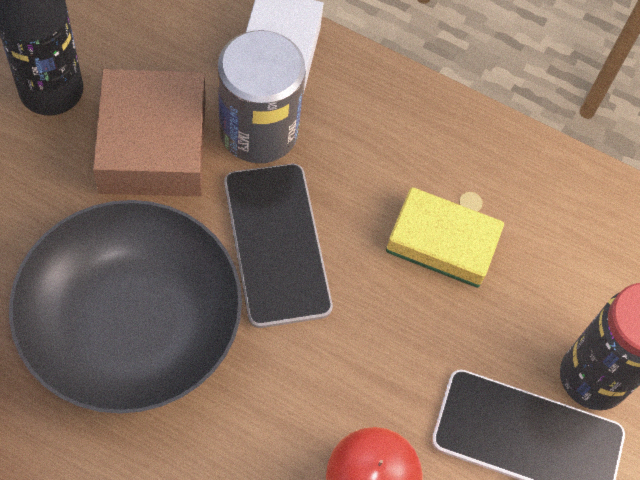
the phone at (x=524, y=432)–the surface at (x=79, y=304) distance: 38.9 cm
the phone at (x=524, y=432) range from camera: 90.3 cm
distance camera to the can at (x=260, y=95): 90.7 cm
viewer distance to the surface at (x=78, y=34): 105.2 cm
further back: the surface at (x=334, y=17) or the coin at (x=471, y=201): the surface at (x=334, y=17)
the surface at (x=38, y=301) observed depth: 91.0 cm
